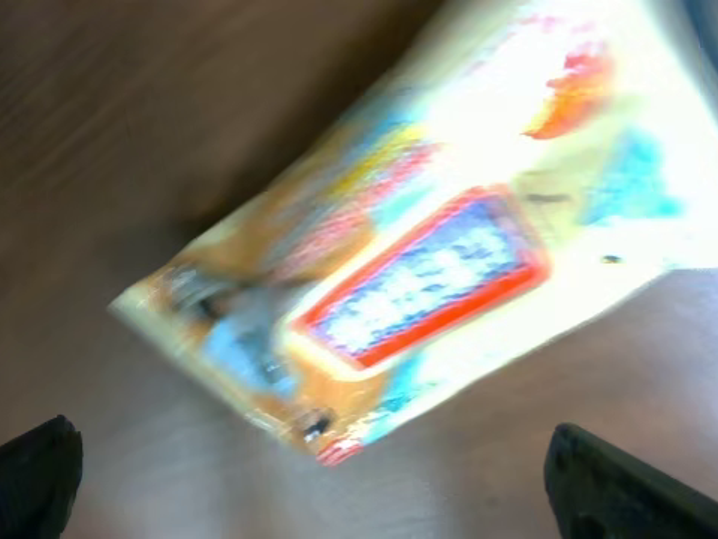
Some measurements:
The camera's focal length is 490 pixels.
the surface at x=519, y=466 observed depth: 0.27 metres.
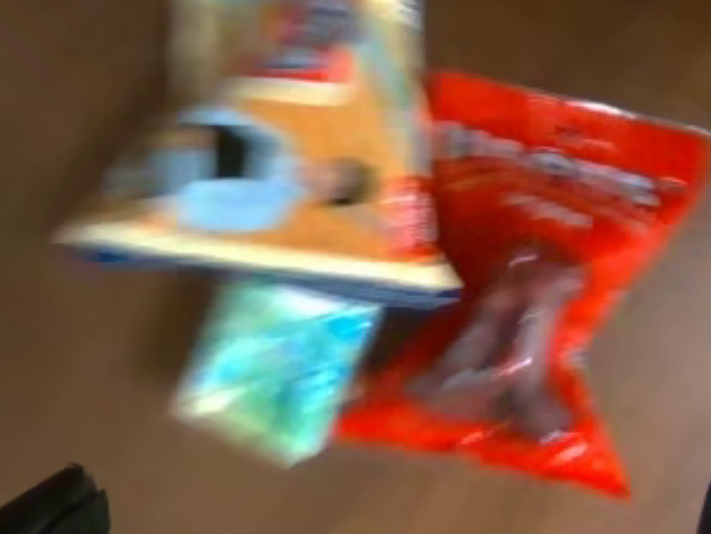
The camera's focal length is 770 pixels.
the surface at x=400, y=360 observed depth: 0.31 metres.
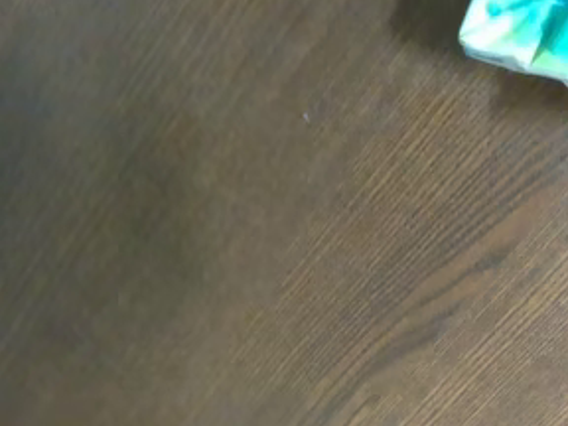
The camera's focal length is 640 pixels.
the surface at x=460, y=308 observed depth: 0.30 metres.
